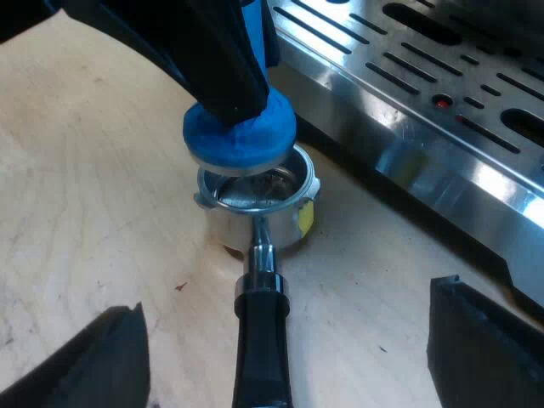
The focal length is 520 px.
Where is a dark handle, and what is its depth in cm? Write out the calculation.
Position in the image: (261, 386)
Endpoints: (238, 349), (286, 349)
Span in the image = 286 − 238 = 48 px
True span ≈ 2.1 cm
Distance = focal length × true span / span in the image = 520 × 2.1 / 48 = 22.8 cm
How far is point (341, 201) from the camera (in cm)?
30.4
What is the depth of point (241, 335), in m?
0.225
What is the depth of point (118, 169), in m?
0.320
